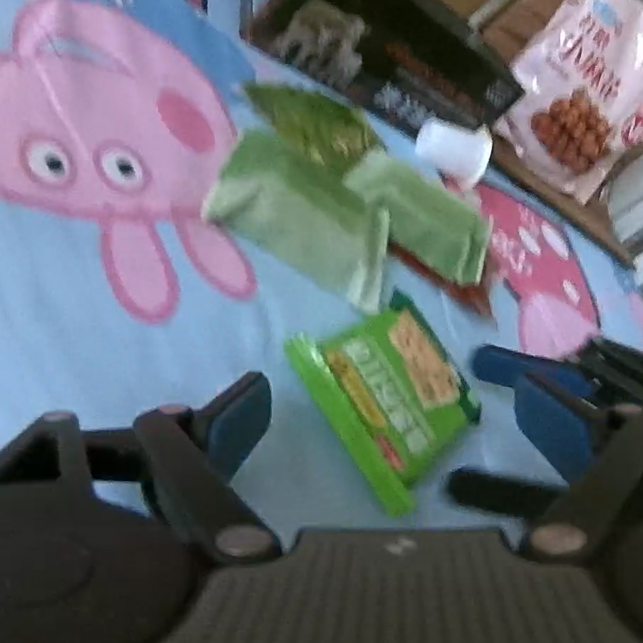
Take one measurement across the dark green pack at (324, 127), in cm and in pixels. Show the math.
Real span ≈ 7.0 cm
Edges: (265, 83), (364, 157)
Apparent span = sqrt((364 - 265)^2 + (157 - 83)^2) = 124 px
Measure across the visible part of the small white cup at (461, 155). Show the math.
Real span ≈ 5.4 cm
Edges: (415, 148), (489, 160)
Apparent span = sqrt((489 - 415)^2 + (160 - 148)^2) = 75 px
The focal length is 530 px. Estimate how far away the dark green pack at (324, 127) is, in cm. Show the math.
Depth = focal length * real span / apparent span = 530 * 7.0 / 124 = 29.9 cm
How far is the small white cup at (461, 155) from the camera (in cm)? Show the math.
Depth = focal length * real span / apparent span = 530 * 5.4 / 75 = 38.2 cm
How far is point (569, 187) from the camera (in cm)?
60.8
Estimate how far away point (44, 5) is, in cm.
18.9
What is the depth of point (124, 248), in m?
0.16
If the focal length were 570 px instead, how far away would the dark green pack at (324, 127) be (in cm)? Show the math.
Depth = focal length * real span / apparent span = 570 * 7.0 / 124 = 32.2 cm
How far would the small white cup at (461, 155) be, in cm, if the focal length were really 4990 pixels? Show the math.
Depth = focal length * real span / apparent span = 4990 * 5.4 / 75 = 359.3 cm
